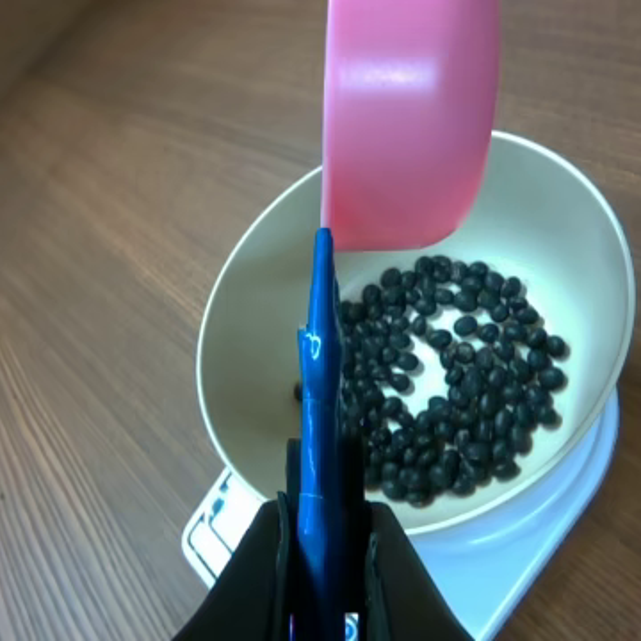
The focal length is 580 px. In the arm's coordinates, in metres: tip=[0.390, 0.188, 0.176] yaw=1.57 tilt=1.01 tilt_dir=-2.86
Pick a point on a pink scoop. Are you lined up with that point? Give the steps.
Pink scoop: at (412, 47)
Going straight down, the gripper lands at: (500, 602)
Offset right in the picture ~ 0.026 m, after correcting for the viewing angle (in raw pixels, the point is left of the landing spot)
Offset up in the picture ~ 0.084 m
Picture right, in the arm's axes = (cos(yaw), sin(yaw)) = (cos(1.57), sin(1.57)) = (0.001, 1.000)
Picture up, in the arm's axes = (-sin(yaw), cos(yaw)) = (-1.000, 0.001)
Move = offset right * picture right + offset up * picture up = 0.026 * (0.001, 1.000) + 0.084 * (-1.000, 0.001) = (-0.084, 0.026) m
New position = tip + move = (0.390, 0.188) + (-0.084, 0.026) = (0.306, 0.214) m
Distance to move = sqrt((-0.084)**2 + 0.026**2) = 0.088 m
Lined up (within 0.02 m)? 0.088 >= 0.02, so no
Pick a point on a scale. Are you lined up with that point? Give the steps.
Scale: at (486, 554)
Going straight down, the gripper lands at: (500, 602)
Offset right in the picture ~ -0.003 m
Offset up in the picture ~ 0.018 m
Picture right, in the arm's axes = (cos(yaw), sin(yaw)) = (cos(1.57), sin(1.57)) = (0.001, 1.000)
Picture up, in the arm's axes = (-sin(yaw), cos(yaw)) = (-1.000, 0.001)
Move = offset right * picture right + offset up * picture up = -0.003 * (0.001, 1.000) + 0.018 * (-1.000, 0.001) = (-0.018, -0.003) m
New position = tip + move = (0.390, 0.188) + (-0.018, -0.003) = (0.372, 0.185) m
Distance to move = sqrt((-0.018)**2 + (-0.003)**2) = 0.018 m
Lined up (within 0.02 m)? 0.018 < 0.02, so yes
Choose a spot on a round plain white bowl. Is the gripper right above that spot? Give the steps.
Round plain white bowl: at (542, 230)
Going straight down, the gripper lands at: (500, 602)
Offset right in the picture ~ 0.043 m
Offset up in the picture ~ 0.136 m
Picture right, in the arm's axes = (cos(yaw), sin(yaw)) = (cos(1.57), sin(1.57)) = (0.001, 1.000)
Picture up, in the arm's axes = (-sin(yaw), cos(yaw)) = (-1.000, 0.001)
Move = offset right * picture right + offset up * picture up = 0.043 * (0.001, 1.000) + 0.136 * (-1.000, 0.001) = (-0.136, 0.043) m
New position = tip + move = (0.390, 0.188) + (-0.136, 0.043) = (0.254, 0.231) m
Distance to move = sqrt((-0.136)**2 + 0.043**2) = 0.143 m
Lined up (within 0.02 m)? 0.143 >= 0.02, so no
